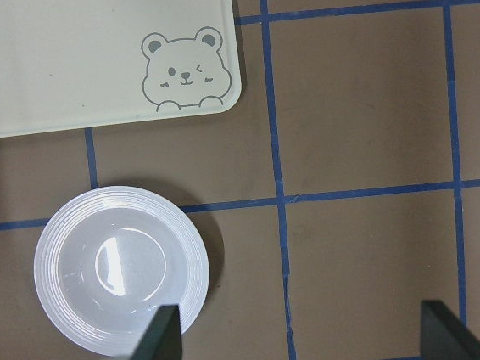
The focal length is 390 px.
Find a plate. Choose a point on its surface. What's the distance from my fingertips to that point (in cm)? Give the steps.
Where the fingertips would meet: pixel (297, 311), depth ≈ 16.0 cm
Plate: pixel (120, 254), depth ≈ 52.8 cm
Forward = object depth - fingertip depth = 52.8 - 16.0 = 36.8 cm
Right of the fingertips ≈ -21.0 cm
Down from the fingertips ≈ 5.6 cm
Straight-line distance = √(forward² + right² + down²) = √(36.8² + (-21.0)² + 5.6²) = 42.7 cm
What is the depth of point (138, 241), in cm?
52.6
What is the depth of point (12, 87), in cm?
51.3
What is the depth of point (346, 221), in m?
0.533
